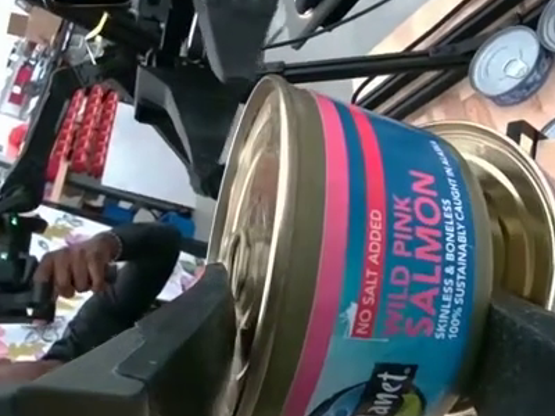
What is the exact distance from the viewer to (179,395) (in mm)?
73

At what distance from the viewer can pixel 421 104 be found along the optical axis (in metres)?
0.640

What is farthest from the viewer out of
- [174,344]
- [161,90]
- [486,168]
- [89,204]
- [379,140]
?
[89,204]

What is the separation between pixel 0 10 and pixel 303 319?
16.487ft

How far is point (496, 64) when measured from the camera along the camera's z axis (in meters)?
0.511

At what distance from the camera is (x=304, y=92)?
0.093 metres

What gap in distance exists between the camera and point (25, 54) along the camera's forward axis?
13.200 feet

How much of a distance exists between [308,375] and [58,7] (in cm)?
23.0

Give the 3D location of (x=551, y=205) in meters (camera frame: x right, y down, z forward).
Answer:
(0.062, 0.000, 0.098)

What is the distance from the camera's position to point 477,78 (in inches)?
20.62

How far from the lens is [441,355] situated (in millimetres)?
85

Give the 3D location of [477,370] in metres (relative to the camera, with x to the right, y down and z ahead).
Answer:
(0.041, 0.033, 0.088)

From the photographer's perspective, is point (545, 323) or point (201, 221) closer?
point (545, 323)

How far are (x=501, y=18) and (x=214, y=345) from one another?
604mm

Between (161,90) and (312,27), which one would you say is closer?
(161,90)

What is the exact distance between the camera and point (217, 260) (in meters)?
0.127

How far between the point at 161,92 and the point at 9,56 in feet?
15.093
